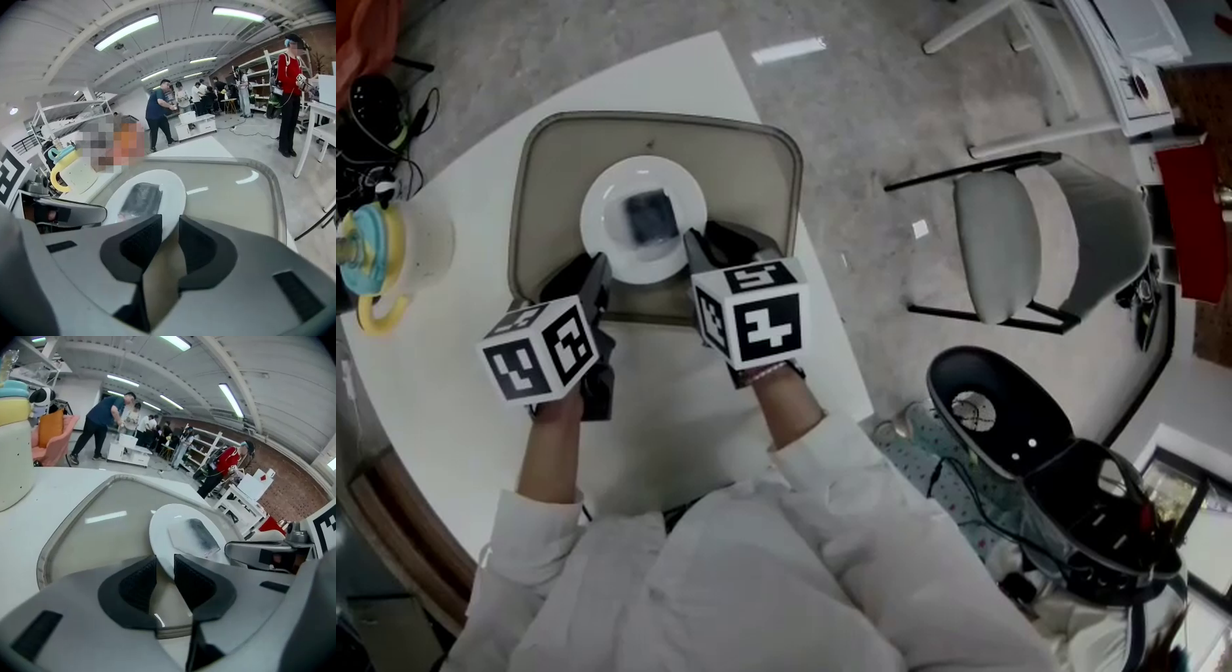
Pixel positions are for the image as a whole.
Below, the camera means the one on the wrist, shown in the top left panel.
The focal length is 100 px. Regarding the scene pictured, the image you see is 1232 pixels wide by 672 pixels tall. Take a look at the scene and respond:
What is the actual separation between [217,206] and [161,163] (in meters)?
0.28

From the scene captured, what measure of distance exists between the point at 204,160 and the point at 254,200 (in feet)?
0.64

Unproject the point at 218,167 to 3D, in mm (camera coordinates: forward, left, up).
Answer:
(263, -145, 1)

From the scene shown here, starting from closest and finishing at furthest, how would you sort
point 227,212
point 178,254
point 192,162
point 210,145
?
point 178,254 < point 227,212 < point 192,162 < point 210,145

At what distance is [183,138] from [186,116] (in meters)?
0.54

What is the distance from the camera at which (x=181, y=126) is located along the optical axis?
2348 mm

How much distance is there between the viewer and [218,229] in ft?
0.22

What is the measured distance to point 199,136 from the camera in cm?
247.2

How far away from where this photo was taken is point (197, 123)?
89.38 inches

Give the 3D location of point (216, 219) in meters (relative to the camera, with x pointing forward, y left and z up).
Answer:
(0.157, -0.087, -0.094)

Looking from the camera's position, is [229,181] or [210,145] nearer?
[229,181]

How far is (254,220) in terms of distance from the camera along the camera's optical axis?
4.84 inches

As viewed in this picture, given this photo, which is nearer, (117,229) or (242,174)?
(117,229)

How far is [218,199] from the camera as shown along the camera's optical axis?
0.19m

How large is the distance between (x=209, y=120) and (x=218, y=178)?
244.6cm

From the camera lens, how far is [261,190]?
0.509 ft

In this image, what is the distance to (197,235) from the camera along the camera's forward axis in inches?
2.83
